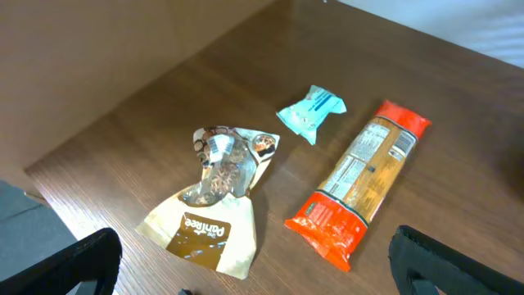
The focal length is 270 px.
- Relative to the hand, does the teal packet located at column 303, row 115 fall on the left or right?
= right
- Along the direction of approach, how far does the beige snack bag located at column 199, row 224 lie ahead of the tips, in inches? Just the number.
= 8.0
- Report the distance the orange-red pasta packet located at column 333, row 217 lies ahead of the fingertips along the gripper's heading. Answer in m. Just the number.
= 0.207
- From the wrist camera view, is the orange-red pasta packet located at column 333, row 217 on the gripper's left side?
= Nope.
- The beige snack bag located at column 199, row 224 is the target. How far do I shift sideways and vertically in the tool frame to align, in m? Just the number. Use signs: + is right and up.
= (-0.085, -0.177)
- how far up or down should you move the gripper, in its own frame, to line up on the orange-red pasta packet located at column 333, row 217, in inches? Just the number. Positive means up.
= -6.6
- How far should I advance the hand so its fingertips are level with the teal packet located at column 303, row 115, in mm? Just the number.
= 350
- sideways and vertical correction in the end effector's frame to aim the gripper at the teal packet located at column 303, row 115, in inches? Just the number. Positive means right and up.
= (2.6, -2.9)
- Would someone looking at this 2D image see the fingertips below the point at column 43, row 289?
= Nope.
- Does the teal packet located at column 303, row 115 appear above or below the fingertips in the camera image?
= Above.
